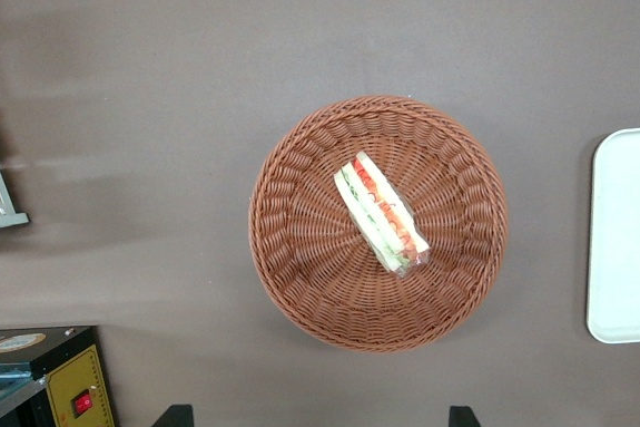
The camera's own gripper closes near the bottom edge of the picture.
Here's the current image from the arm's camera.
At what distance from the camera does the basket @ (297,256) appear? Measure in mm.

546 mm

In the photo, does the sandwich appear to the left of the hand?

No

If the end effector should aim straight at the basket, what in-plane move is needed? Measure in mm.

60 mm left, 9 mm up

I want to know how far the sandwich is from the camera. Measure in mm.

439 mm

